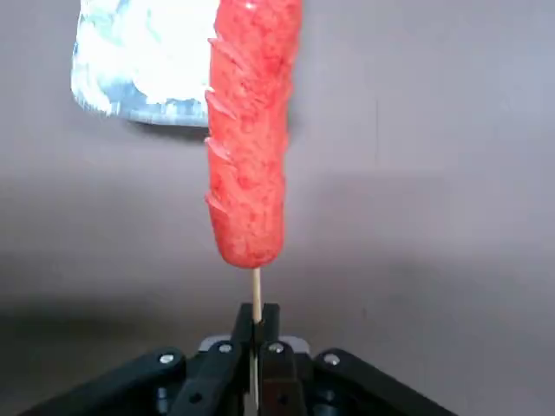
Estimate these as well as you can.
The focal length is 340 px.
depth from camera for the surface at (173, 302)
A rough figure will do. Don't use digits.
three hundred twenty-nine millimetres
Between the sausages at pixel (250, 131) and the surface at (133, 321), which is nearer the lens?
the sausages at pixel (250, 131)
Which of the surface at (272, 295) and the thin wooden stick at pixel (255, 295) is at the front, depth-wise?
the thin wooden stick at pixel (255, 295)
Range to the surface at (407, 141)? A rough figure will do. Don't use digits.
two hundred ninety-four millimetres
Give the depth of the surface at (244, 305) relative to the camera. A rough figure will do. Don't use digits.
one hundred forty-seven millimetres
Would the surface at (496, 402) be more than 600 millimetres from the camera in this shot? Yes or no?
no
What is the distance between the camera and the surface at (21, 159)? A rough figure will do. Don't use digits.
three hundred seventeen millimetres
